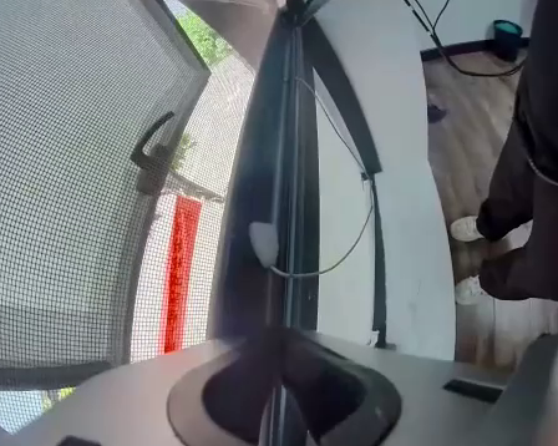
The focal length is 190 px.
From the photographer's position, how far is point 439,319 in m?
0.59

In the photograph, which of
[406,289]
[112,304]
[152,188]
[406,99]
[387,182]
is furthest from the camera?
[387,182]

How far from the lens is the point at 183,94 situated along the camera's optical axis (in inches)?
17.31

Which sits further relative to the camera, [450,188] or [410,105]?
[450,188]

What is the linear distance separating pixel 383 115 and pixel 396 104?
0.229 ft

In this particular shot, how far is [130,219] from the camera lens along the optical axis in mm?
312

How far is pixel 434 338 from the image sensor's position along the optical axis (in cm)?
57.4

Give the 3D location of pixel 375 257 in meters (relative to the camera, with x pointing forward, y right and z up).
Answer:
(0.842, 0.469, -0.163)

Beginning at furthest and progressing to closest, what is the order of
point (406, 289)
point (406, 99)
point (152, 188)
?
point (406, 289), point (406, 99), point (152, 188)

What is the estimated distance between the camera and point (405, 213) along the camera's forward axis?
82.0cm

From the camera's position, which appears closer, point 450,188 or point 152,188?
point 152,188

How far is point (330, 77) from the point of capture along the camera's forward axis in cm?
52.7

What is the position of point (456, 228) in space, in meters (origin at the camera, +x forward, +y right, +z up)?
(0.668, 0.809, -0.014)

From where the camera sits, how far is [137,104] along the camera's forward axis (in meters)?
0.32

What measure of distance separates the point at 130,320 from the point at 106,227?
0.574 feet

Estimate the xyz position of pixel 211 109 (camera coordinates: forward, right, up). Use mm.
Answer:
(467, -188, 319)

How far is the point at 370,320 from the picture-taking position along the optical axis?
732 mm

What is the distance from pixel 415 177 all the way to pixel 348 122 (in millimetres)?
475

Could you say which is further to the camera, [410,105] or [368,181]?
[368,181]

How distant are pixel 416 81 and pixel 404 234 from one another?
2.126 ft

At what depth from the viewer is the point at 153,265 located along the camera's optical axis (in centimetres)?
31.7

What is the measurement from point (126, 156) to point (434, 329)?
1.16 metres

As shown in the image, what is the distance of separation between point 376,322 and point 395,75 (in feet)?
3.25
